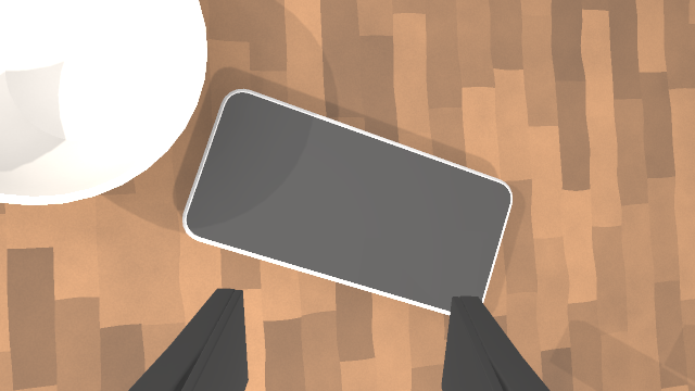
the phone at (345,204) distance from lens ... 18.1 cm.
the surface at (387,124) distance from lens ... 19.3 cm.
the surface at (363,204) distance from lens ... 18.2 cm.
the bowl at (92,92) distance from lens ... 16.9 cm.
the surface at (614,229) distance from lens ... 21.2 cm.
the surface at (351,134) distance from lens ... 18.2 cm.
